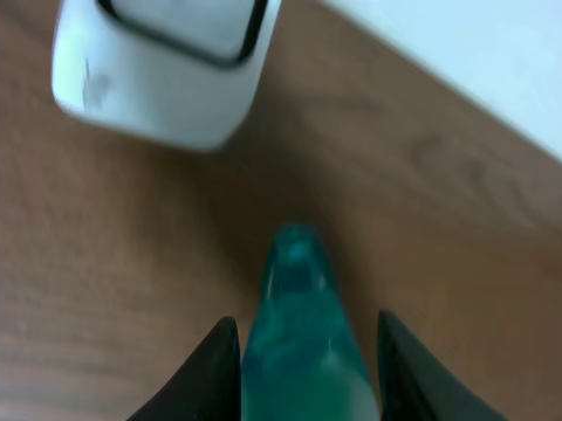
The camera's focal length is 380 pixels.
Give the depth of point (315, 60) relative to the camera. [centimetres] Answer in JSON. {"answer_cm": 30.1}
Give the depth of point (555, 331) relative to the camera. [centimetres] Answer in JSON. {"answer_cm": 44.1}
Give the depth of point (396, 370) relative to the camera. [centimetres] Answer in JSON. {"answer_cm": 7.0}
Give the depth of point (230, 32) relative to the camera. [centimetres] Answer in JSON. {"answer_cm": 18.4}
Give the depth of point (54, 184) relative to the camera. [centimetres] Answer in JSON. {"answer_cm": 20.2}
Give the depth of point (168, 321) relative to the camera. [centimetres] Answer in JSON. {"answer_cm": 22.2}
